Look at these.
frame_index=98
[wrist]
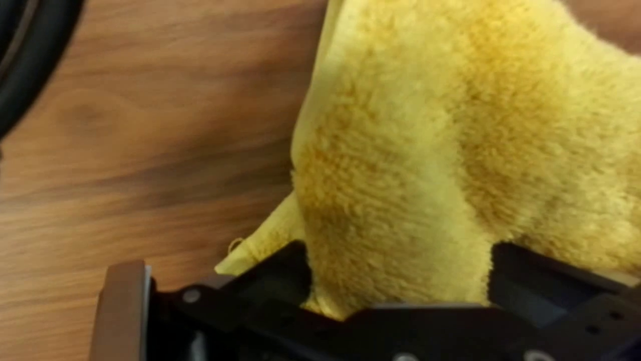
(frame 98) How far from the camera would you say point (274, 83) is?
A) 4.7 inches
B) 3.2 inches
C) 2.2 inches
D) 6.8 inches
A
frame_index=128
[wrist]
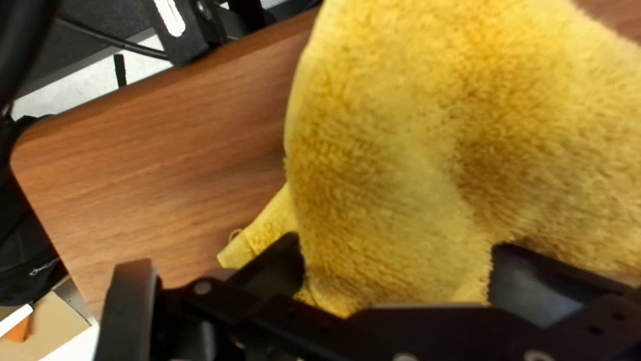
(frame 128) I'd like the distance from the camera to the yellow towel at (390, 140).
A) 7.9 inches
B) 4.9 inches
B
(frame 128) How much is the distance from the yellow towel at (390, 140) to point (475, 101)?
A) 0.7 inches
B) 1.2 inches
B
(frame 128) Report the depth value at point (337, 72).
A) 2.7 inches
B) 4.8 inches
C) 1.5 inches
B
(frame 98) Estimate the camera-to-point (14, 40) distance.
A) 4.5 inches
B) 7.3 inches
A
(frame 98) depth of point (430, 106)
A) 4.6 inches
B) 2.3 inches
A
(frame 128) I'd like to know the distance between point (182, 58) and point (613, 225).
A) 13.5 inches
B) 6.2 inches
B
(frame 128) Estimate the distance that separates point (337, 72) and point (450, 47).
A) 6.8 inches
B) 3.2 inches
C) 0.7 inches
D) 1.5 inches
D
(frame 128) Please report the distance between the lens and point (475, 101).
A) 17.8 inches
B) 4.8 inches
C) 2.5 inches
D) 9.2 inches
B
